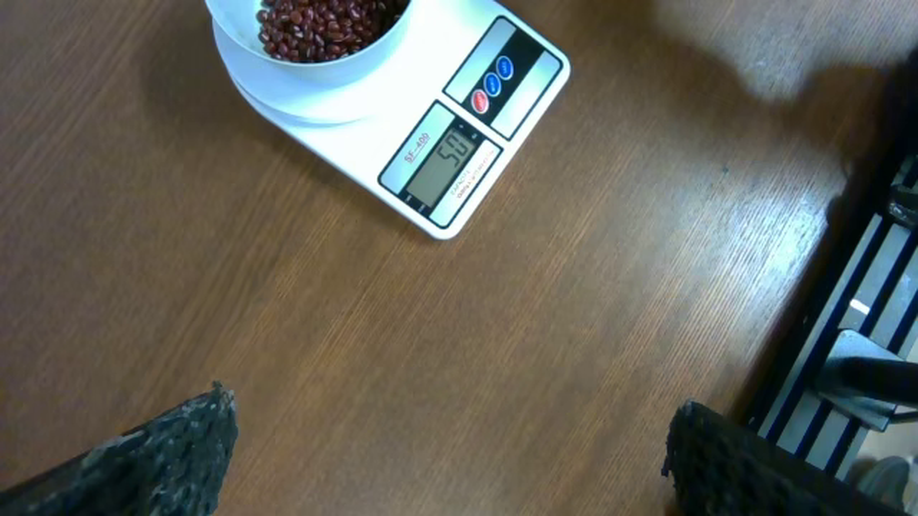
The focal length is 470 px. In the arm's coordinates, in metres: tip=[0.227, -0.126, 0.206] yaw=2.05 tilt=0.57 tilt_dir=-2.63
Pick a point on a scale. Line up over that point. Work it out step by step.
Scale: pixel (481, 122)
Where the gripper would land: (464, 348)
Error right in the image: about 0.010 m
Error up in the image: about 0.149 m
Image right, in the arm's axes = (cos(yaw), sin(yaw)) = (cos(2.05), sin(2.05)) = (-0.461, 0.887)
Image up, in the arm's axes = (-sin(yaw), cos(yaw)) = (-0.887, -0.461)
Move = error right * image right + error up * image up = 0.010 * (-0.461, 0.887) + 0.149 * (-0.887, -0.461) = (-0.137, -0.060) m
New position = tip + move = (0.227, -0.126) + (-0.137, -0.060) = (0.090, -0.186) m
Distance to move = sqrt((-0.137)^2 + (-0.060)^2) = 0.150 m
Lined up already (within 0.02 m)? 0.150 >= 0.02, so no
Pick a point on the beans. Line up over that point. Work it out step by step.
Beans: pixel (323, 22)
Where the gripper would land: (464, 348)
Error right in the image: about -0.084 m
Error up in the image: about 0.194 m
Image right, in the arm's axes = (cos(yaw), sin(yaw)) = (cos(2.05), sin(2.05)) = (-0.461, 0.887)
Image up, in the arm's axes = (-sin(yaw), cos(yaw)) = (-0.887, -0.461)
Move = error right * image right + error up * image up = -0.084 * (-0.461, 0.887) + 0.194 * (-0.887, -0.461) = (-0.133, -0.164) m
New position = tip + move = (0.227, -0.126) + (-0.133, -0.164) = (0.094, -0.290) m
Distance to move = sqrt((-0.133)^2 + (-0.164)^2) = 0.211 m
Lined up already (within 0.02 m)? 0.211 >= 0.02, so no
